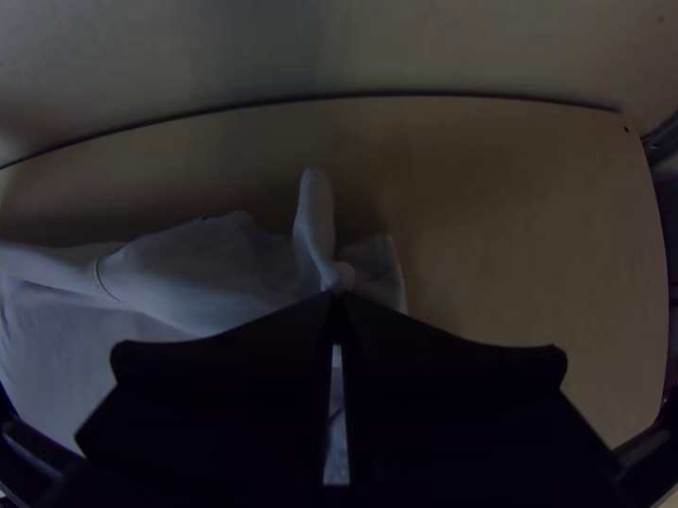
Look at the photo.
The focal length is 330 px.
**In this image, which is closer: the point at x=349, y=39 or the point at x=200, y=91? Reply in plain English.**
Closer: the point at x=349, y=39

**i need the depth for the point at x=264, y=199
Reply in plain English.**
The depth is 23.4 cm.

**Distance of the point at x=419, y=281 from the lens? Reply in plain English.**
About 21.8 cm.

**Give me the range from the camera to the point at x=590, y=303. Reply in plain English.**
About 20.1 cm.

